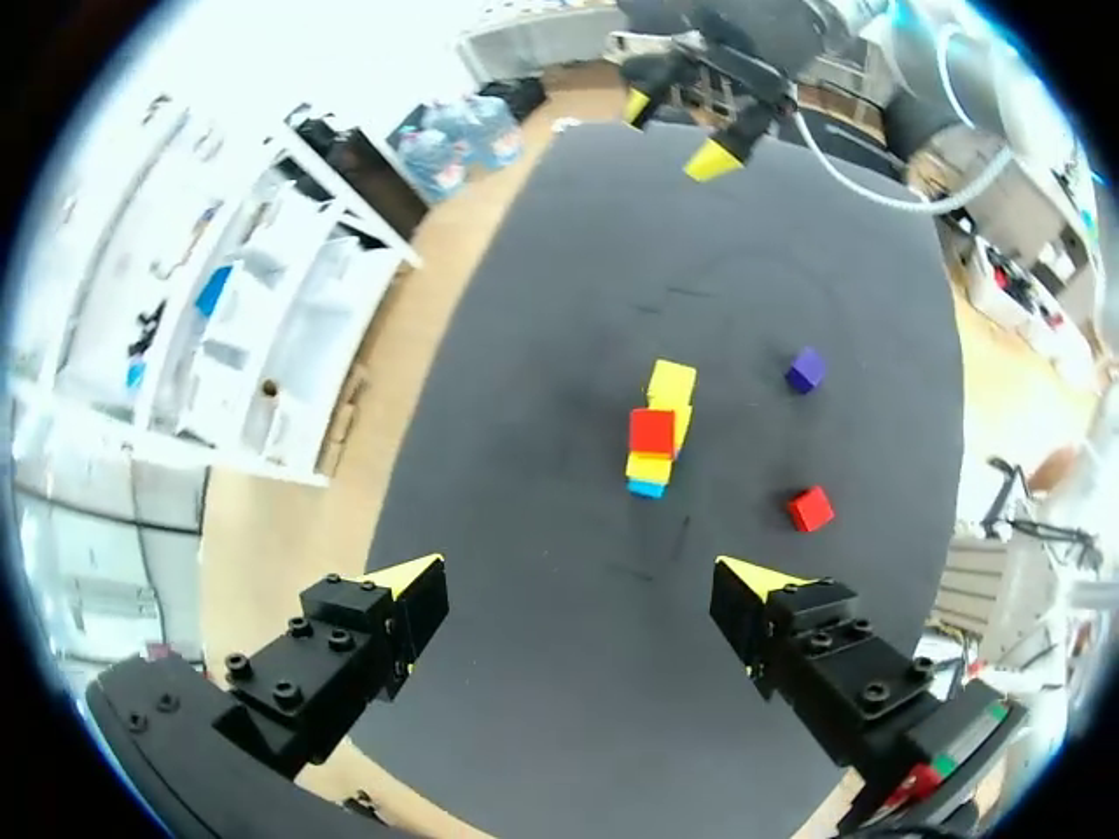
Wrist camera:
Question: Estimate the red cube near (651, 423)'s real width, not how big it looks in the image. Roughly is fine. Spell it out.
Answer: three centimetres

Question: Guess how far the red cube near (651, 423) is from the lens. Roughly is fine. Spell it out.
Answer: twenty-five centimetres

Question: What is the distance between the small purple cube near (806, 374) and the red cube near (651, 423), measured point to point? Roughly is fine. Spell it out.
Answer: eighteen centimetres

